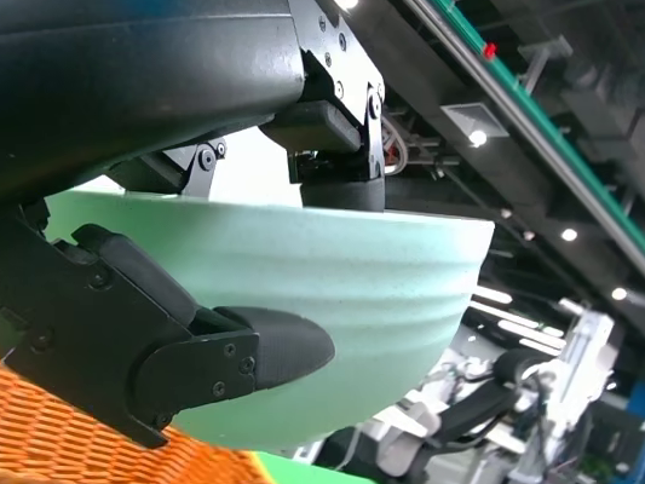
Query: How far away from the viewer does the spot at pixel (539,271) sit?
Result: 239.5 inches
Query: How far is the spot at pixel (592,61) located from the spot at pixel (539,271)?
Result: 125.6 inches
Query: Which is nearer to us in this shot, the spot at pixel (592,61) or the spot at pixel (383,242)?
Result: The spot at pixel (383,242)
